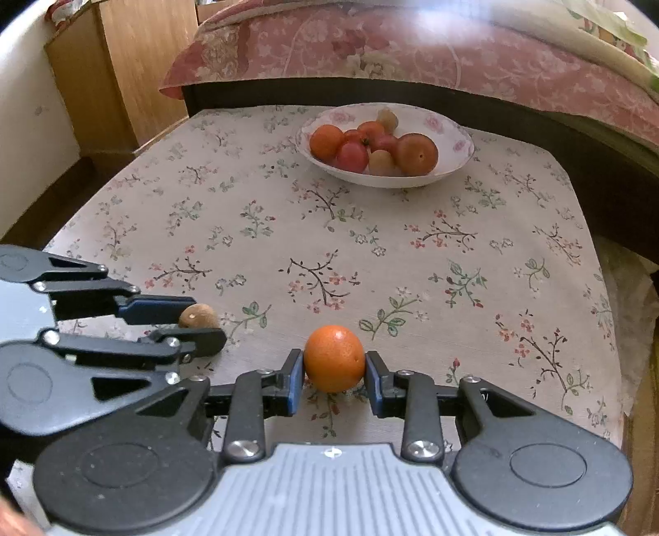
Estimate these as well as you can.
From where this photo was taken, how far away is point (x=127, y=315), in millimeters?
146
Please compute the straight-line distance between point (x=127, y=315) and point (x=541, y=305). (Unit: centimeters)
27.2
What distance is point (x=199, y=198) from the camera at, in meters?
0.286
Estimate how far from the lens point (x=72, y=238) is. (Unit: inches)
10.5
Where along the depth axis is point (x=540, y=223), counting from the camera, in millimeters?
237
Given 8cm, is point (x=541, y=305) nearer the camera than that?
nope
